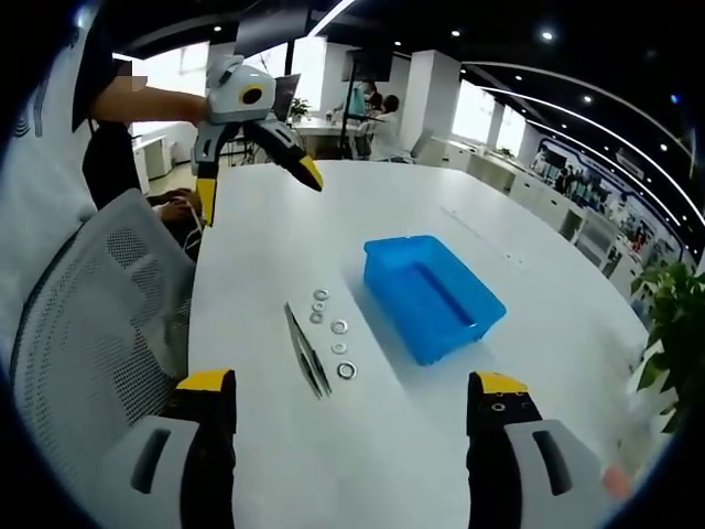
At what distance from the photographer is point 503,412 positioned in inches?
2.56

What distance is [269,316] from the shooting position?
25.7cm

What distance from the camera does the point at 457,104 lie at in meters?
3.540

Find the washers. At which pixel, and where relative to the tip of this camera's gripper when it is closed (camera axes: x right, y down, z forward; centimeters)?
[339,326], offset (-2.1, 0.3, 13.6)

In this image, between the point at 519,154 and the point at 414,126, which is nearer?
the point at 414,126

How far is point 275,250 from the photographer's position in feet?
1.172

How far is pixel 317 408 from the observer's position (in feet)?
0.600

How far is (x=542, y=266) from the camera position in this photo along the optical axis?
1.489 ft

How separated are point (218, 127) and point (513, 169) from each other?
337.1 cm

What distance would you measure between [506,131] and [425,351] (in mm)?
6510

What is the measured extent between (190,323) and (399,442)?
10.33 inches

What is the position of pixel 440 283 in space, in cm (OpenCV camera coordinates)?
(12.9, 2.1, 33.6)

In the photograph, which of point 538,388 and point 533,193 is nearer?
point 538,388

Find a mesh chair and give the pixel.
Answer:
(99, 320)

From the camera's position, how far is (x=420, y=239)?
341 mm

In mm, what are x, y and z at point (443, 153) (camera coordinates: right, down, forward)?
(1519, -1992, 3430)

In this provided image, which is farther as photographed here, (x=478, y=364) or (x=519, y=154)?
(x=519, y=154)

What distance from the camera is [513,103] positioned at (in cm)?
355.3

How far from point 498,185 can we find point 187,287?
3.307 m
